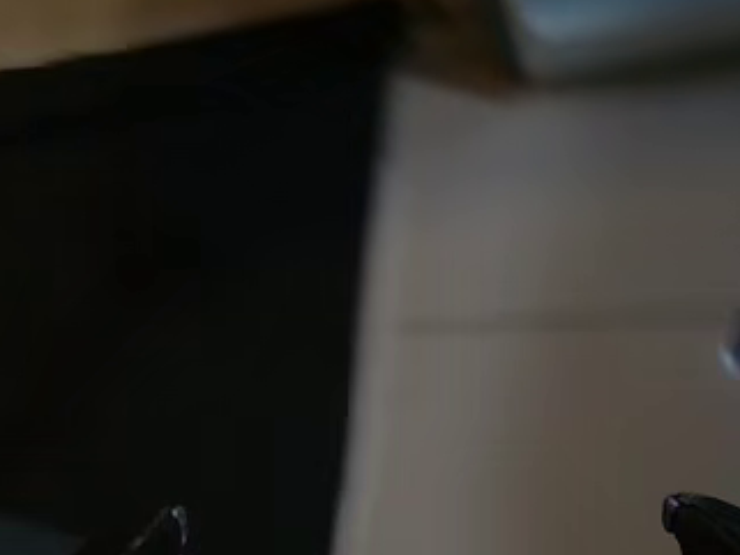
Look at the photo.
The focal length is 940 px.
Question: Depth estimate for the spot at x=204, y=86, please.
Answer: Depth: 88.1 cm.

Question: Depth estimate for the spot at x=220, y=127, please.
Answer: The depth is 85.6 cm.

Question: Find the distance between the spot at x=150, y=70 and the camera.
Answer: It's about 91.8 cm away.

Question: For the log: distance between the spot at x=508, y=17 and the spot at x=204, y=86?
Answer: approx 28.2 cm

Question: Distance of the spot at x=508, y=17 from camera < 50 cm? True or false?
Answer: false

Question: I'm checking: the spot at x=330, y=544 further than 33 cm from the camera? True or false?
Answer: true

